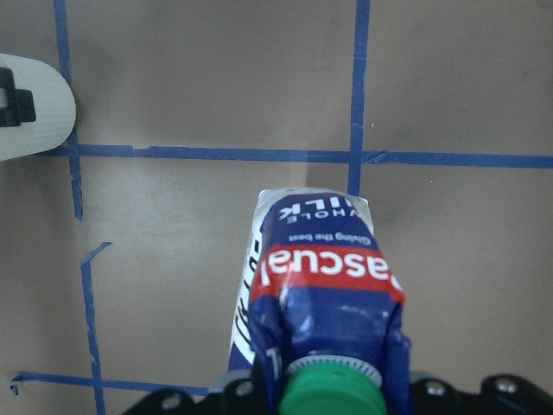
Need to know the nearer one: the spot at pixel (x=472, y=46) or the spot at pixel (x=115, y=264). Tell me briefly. The spot at pixel (x=472, y=46), it seems.
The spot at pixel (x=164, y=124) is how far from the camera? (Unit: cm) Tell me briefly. Close to 34.2 centimetres.
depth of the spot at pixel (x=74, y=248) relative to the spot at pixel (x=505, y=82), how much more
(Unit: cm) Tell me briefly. It's 7.1 centimetres deeper.
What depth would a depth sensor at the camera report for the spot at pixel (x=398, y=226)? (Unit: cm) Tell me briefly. The camera is 34.5 centimetres from the spot at pixel (x=398, y=226).
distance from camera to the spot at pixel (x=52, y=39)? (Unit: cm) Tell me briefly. It's 33.3 centimetres away.
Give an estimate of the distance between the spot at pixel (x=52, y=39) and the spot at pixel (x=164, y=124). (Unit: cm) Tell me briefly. Approximately 11.6 centimetres.
